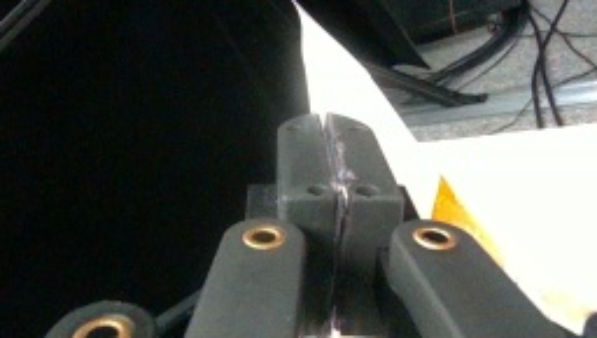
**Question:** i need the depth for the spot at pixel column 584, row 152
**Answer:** I'd say 40.4 cm.

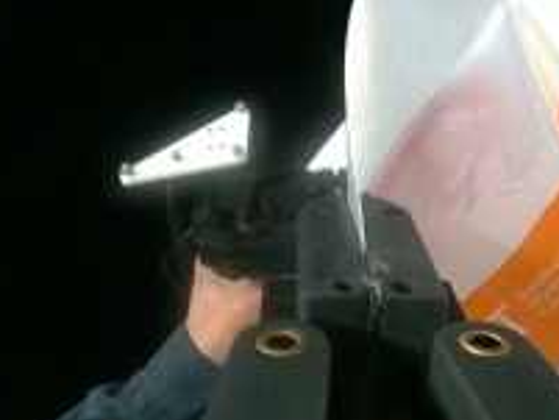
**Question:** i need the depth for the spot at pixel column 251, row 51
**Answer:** I'd say 120.5 cm.

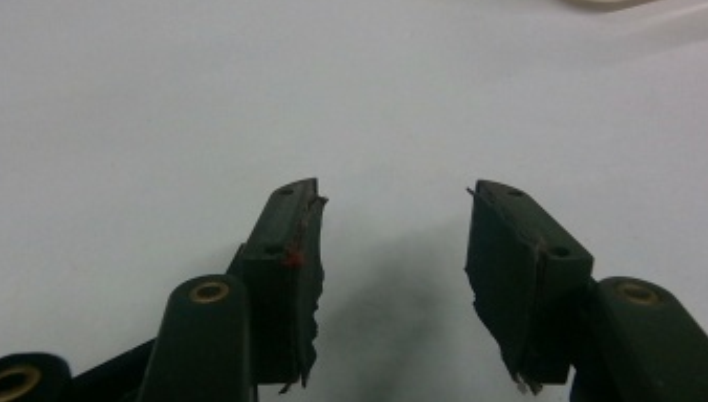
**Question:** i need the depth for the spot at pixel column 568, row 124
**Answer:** I'd say 15.6 cm.

